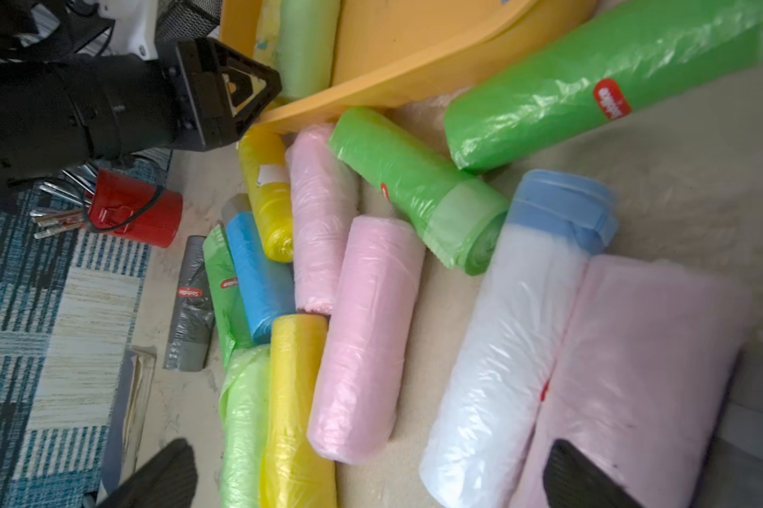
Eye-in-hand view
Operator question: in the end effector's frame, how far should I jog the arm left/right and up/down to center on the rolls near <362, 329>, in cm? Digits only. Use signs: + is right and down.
(-0.6, 4.2)
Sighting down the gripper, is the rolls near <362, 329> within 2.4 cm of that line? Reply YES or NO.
NO
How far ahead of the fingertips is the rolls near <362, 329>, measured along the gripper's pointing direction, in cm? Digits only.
11.1
